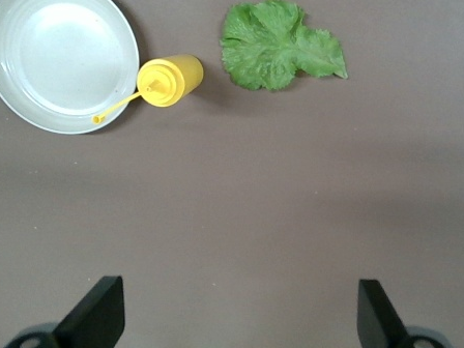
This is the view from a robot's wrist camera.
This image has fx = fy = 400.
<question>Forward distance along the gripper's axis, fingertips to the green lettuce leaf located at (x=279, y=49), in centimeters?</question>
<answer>36.6</answer>
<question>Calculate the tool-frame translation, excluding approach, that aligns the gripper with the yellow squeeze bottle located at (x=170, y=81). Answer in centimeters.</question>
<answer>left: 8.4, then up: 9.2</answer>
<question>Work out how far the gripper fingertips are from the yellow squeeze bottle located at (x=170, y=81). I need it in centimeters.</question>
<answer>26.8</answer>
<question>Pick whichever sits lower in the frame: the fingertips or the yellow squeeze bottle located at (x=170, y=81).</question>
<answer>the fingertips</answer>
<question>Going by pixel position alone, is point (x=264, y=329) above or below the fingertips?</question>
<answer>below</answer>
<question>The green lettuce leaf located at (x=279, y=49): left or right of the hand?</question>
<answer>right</answer>
